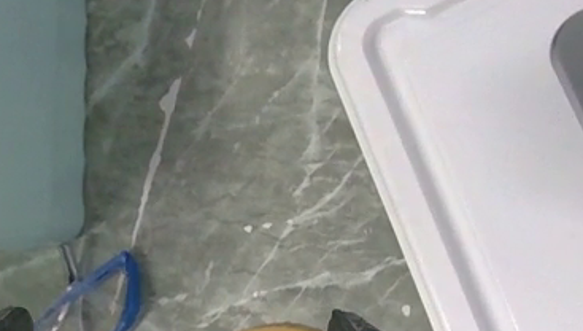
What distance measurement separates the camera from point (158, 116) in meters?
0.404

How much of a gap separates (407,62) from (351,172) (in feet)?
0.194

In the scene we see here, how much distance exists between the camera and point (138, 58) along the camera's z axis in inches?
16.37

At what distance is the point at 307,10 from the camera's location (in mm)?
382

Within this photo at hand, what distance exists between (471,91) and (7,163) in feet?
0.726

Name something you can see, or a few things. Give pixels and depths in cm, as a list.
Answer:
- worktop (234, 101): 38.9 cm
- white lid (474, 180): 32.2 cm

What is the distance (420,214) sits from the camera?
1.070 ft

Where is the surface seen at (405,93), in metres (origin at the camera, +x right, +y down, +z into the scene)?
(0.053, -0.033, 0.342)

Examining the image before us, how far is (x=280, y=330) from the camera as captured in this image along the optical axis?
0.349 meters

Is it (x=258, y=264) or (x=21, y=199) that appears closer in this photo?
(x=21, y=199)

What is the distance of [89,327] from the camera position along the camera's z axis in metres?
0.397

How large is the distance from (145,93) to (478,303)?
22.2 centimetres

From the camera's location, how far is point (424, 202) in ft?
1.068

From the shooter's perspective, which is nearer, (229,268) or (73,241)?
(229,268)

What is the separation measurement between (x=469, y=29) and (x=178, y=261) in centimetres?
19.1

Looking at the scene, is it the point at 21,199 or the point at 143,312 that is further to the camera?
the point at 143,312

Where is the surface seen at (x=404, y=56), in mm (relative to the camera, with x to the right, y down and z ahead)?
(52, -51, 345)

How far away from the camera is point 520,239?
311 millimetres
